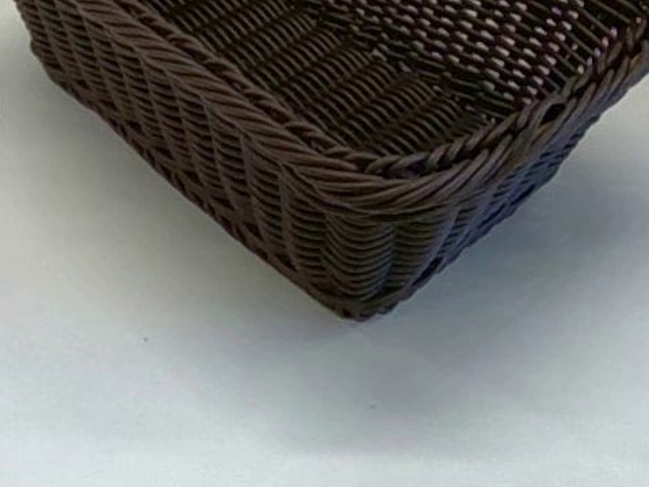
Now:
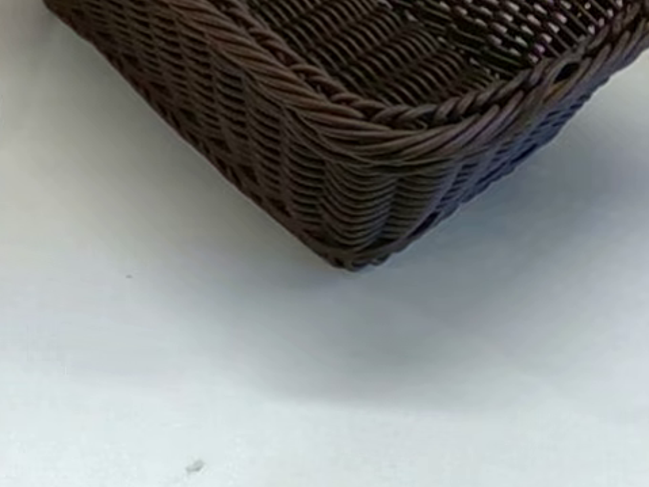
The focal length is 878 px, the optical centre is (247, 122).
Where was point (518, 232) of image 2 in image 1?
[524, 274]
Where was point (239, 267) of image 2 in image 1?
[249, 325]
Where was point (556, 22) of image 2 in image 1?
[546, 64]
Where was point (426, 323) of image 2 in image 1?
[437, 370]
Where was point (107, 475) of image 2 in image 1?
out of view
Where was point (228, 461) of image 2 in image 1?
out of view
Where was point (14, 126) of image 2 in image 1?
[23, 197]
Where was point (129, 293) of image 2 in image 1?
[142, 356]
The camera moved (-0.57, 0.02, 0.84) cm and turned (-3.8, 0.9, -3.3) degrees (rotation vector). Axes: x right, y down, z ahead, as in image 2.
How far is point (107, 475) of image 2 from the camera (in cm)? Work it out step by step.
In image 1: out of view, so can't triangulate
Estimated depth: about 29.6 cm
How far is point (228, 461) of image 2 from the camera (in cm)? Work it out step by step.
In image 1: out of view, so can't triangulate
Estimated depth: about 30.3 cm
